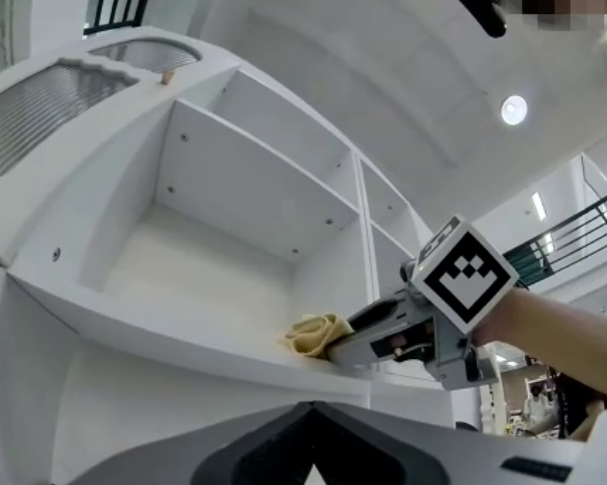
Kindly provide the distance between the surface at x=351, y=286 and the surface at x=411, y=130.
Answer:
4071 millimetres
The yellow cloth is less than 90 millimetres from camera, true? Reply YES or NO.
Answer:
NO
